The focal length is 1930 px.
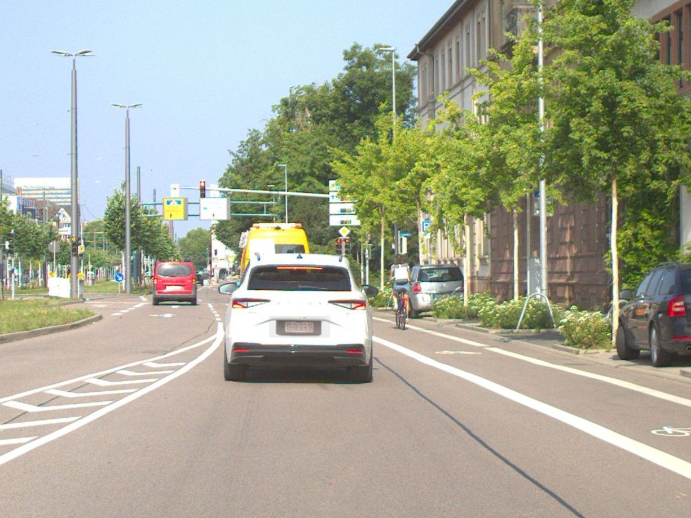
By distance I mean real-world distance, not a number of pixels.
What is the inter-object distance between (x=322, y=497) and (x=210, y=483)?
138cm

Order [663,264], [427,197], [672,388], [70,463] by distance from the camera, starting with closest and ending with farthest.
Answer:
[70,463], [672,388], [663,264], [427,197]

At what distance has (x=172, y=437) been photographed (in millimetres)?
17738

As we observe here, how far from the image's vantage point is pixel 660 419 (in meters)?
20.9

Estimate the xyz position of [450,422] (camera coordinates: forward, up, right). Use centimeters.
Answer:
(1993, -167, 108)

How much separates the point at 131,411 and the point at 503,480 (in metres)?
7.43

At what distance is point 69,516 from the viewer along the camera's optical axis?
11.9 meters

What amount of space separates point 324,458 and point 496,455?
1.58 meters

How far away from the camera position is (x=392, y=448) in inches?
667

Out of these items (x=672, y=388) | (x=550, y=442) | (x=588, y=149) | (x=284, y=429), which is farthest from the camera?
(x=588, y=149)

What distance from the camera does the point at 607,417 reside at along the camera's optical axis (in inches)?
826

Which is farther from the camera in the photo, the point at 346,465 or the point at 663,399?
the point at 663,399

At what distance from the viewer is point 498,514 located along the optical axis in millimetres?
12281

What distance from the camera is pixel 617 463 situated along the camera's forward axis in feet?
52.3

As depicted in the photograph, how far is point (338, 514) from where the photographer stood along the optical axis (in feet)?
39.9

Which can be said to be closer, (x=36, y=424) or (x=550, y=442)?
(x=550, y=442)

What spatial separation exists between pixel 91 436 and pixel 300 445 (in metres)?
2.07

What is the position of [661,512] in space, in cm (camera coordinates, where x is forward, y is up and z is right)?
(1249, -162, 203)

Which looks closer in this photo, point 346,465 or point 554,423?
point 346,465

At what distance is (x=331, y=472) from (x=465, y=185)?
39231 mm

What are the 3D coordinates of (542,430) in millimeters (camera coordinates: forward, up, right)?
(19150, -1680, 1939)

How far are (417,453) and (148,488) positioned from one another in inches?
139

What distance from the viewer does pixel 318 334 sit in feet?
74.3
